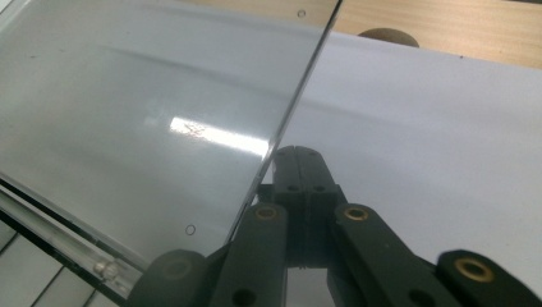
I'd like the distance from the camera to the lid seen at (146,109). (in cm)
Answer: ~18 centimeters
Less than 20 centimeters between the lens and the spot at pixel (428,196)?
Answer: yes
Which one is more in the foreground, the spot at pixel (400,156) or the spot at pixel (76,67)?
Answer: the spot at pixel (400,156)
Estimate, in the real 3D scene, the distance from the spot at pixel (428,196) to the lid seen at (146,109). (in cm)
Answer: ~17 centimeters
